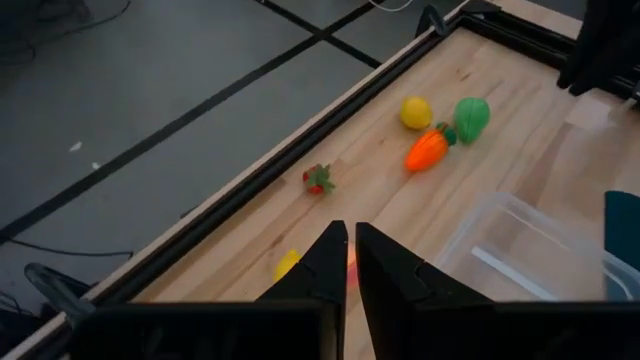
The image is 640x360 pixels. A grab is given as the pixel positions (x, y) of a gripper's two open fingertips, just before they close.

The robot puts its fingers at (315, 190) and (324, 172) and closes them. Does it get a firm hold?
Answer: No

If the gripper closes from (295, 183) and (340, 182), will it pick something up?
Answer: Yes

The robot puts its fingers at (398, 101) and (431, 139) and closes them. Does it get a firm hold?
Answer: No

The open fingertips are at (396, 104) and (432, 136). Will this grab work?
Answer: No

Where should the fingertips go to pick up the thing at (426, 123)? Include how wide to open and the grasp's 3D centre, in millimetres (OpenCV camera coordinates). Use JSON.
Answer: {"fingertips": [[389, 122], [438, 117]], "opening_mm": 78, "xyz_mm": [137, -94, 484]}

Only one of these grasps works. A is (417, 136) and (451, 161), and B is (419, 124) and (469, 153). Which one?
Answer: A

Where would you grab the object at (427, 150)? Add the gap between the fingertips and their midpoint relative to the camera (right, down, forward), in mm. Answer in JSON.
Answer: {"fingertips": [[410, 142], [444, 167]], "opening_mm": 59, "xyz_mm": [145, -40, 449]}

